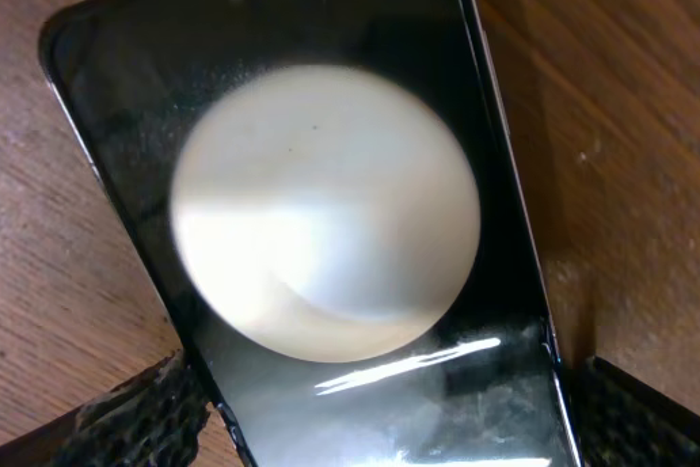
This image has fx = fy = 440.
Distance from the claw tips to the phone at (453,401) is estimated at 0.5 inches.
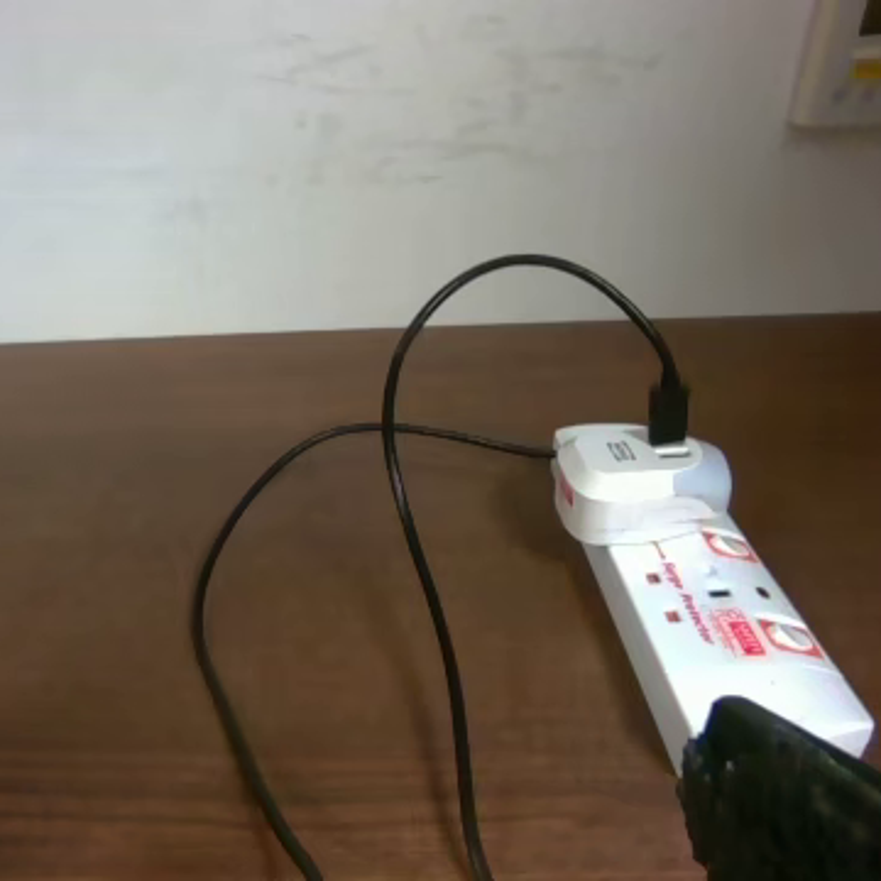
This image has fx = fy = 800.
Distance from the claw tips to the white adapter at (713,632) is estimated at 9.9 inches.
